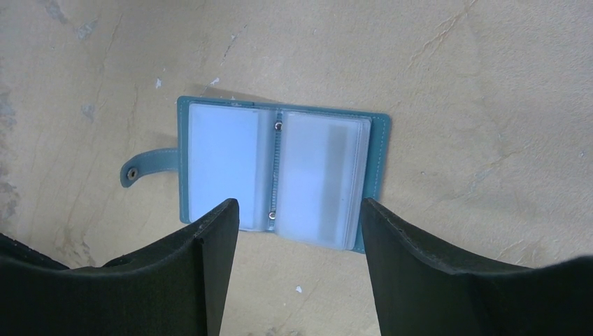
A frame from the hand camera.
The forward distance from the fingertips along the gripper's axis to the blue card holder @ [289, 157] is 7 centimeters.
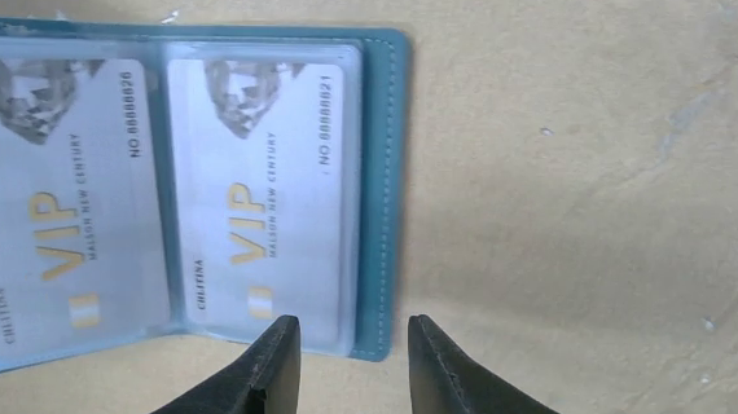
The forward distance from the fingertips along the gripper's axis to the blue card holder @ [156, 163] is 5 centimeters.
